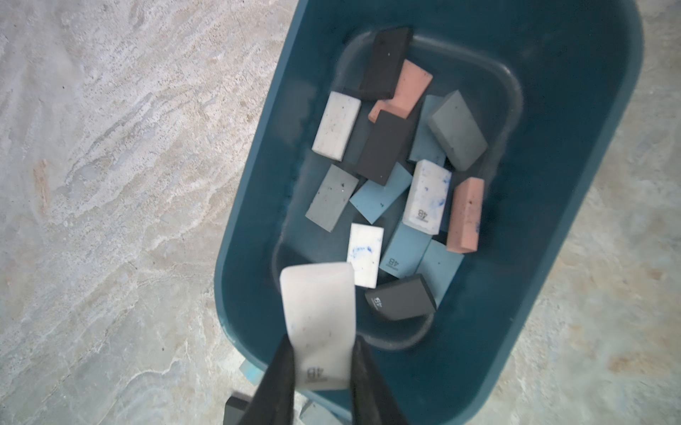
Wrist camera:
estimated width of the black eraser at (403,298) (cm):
2.7
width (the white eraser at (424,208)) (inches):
1.0
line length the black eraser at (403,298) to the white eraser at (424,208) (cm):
6.1
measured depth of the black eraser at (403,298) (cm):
17.0
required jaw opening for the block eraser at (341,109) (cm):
2.4
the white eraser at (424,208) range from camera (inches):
6.4
